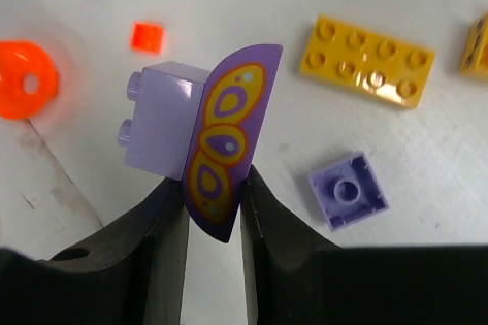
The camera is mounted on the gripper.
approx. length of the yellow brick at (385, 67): 63mm
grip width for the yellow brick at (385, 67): 31mm
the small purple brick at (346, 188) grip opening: 31mm
